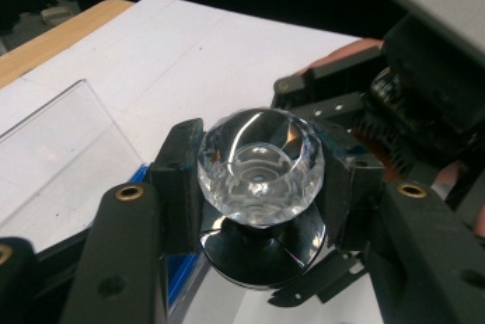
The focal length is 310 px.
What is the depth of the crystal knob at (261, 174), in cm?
9.4
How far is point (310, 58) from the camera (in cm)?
41.1
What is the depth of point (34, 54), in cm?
42.3
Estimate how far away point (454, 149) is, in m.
0.12
